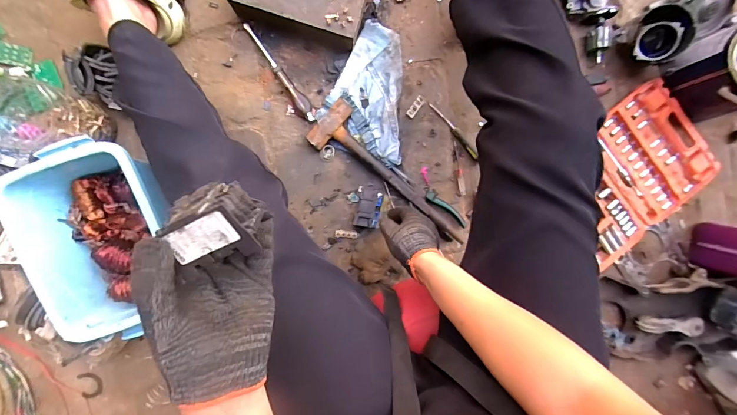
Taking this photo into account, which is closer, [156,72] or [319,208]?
[156,72]

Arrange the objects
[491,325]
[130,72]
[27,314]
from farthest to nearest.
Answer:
[27,314]
[130,72]
[491,325]

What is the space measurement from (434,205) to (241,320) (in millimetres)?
482

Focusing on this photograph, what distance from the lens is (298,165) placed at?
0.679 metres

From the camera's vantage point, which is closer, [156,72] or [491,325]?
[491,325]

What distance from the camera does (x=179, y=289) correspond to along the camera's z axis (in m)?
0.263

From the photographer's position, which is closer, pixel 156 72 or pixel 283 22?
pixel 156 72

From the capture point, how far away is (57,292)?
1.805 ft

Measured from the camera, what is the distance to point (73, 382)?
696 mm

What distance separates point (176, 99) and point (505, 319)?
1.655 feet

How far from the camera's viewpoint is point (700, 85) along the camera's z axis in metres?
0.625

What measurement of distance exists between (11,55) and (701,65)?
1193 mm

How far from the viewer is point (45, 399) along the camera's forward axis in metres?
0.700

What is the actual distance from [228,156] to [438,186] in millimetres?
418

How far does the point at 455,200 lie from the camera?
71.8cm

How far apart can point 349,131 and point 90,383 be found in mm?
716

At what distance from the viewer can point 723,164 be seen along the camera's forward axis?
712mm

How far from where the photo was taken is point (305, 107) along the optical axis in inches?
25.63

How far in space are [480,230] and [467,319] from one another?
13.0 centimetres

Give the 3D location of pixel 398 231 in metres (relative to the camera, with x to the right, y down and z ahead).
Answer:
(0.042, 0.033, 0.490)

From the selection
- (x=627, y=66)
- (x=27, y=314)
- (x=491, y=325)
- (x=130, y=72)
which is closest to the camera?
(x=491, y=325)

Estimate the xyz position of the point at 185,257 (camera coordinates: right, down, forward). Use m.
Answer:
(-0.129, 0.035, 0.250)

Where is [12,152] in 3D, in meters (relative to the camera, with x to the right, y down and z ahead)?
(-0.620, -0.096, 0.616)
